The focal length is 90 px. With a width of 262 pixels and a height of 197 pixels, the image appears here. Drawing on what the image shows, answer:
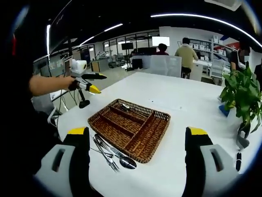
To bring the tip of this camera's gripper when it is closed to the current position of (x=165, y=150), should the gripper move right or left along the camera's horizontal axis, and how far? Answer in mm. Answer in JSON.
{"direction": "right", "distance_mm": 110}

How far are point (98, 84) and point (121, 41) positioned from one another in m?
3.854

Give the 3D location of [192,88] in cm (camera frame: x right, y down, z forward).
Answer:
(54.3, -2.6, 69.3)

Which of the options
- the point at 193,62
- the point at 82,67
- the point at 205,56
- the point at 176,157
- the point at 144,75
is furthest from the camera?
the point at 205,56

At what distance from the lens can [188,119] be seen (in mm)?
404

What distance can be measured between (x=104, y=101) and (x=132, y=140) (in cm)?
42.0

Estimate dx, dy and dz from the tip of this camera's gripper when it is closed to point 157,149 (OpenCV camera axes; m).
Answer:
(0.078, 0.179, 0.160)

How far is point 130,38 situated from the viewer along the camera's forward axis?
5045 mm

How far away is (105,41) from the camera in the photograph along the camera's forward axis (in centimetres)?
537.1

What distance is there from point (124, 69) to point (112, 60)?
4.432 ft

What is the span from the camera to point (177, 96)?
0.618 metres

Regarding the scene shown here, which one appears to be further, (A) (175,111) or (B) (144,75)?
(B) (144,75)

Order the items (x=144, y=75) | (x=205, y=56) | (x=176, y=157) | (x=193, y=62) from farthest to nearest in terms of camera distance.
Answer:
(x=205, y=56)
(x=193, y=62)
(x=144, y=75)
(x=176, y=157)

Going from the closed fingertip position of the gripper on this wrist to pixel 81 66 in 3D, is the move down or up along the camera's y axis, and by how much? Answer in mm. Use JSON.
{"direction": "up", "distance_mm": 169}

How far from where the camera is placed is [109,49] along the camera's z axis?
5.388 metres

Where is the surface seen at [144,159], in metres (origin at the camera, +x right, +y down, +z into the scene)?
(0.030, 0.221, 0.217)

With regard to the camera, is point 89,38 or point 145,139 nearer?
point 145,139

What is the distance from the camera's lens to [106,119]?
1.359 feet

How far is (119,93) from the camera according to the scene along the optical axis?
728 millimetres

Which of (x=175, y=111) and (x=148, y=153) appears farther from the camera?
(x=175, y=111)

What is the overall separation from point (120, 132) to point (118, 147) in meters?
0.102

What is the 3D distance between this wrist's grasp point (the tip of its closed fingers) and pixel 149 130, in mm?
282

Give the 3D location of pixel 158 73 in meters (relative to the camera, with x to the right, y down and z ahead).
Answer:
(0.324, -0.255, 1.185)

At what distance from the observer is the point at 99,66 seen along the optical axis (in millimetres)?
4668

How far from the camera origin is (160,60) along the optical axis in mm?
1125

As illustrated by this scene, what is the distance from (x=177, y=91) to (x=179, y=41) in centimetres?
449.5

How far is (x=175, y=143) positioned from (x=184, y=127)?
0.385 feet
